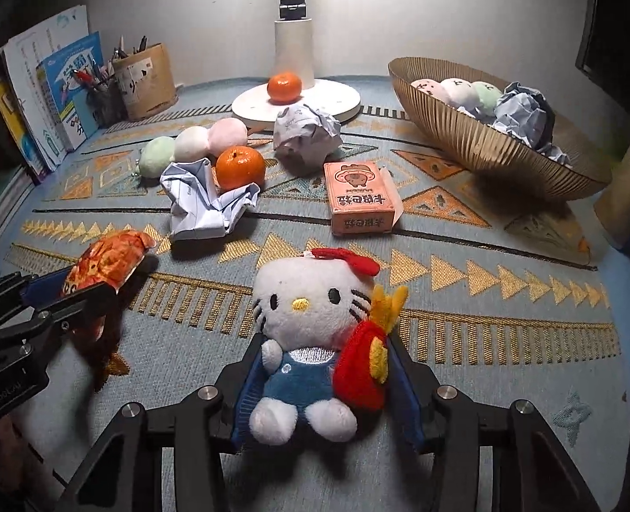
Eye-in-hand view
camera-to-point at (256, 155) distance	19.1 cm
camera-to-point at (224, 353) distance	13.2 cm
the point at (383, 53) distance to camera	30.5 cm
